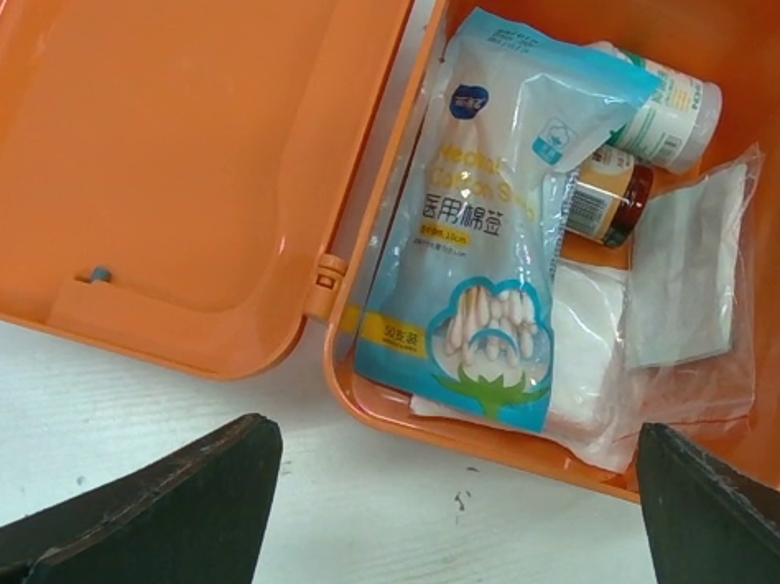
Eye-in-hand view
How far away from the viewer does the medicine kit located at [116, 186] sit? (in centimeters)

24.2 cm

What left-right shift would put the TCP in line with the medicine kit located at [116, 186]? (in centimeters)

Left: 12.0 cm

